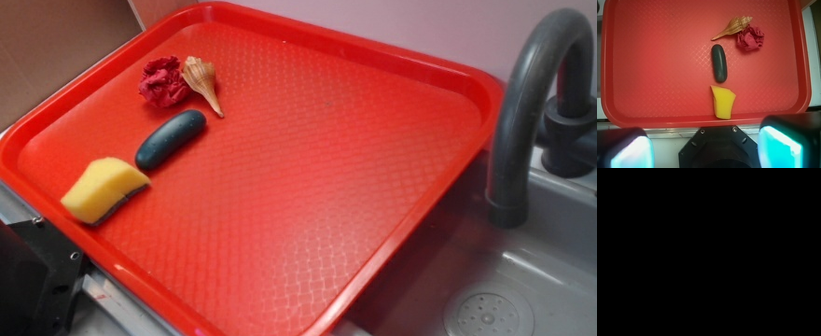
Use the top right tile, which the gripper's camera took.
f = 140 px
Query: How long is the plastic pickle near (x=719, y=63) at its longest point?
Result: That's around 71 mm.
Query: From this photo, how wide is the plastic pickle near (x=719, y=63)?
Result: Close to 26 mm.
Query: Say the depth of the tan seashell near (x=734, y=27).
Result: 257 mm.
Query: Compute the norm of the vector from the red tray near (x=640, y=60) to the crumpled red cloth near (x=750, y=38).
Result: It's about 210 mm.
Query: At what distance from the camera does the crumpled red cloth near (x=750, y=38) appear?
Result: 247 mm from the camera.
